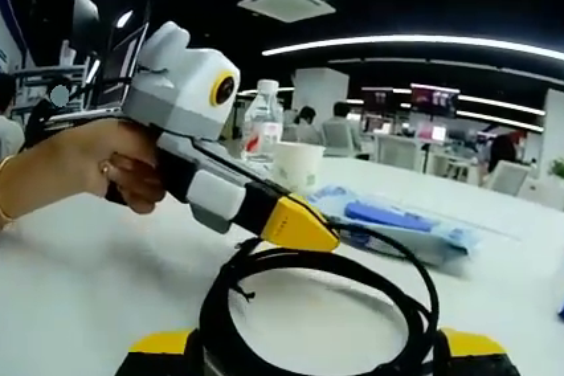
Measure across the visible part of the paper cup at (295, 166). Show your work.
Actual size ≈ 6.5 cm
Endpoints: (272, 163), (318, 170)
Size in the image = √((318 - 272)² + (170 - 163)²) = 47 px
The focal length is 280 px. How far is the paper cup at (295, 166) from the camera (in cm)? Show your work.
Depth = focal length × actual size / size in the image = 280 × 6.5 / 47 = 38.7 cm
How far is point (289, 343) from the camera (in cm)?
13.9
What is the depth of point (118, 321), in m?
0.126
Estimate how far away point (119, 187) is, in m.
0.172
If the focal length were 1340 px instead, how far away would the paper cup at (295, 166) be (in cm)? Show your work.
Depth = focal length × actual size / size in the image = 1340 × 6.5 / 47 = 185.3 cm
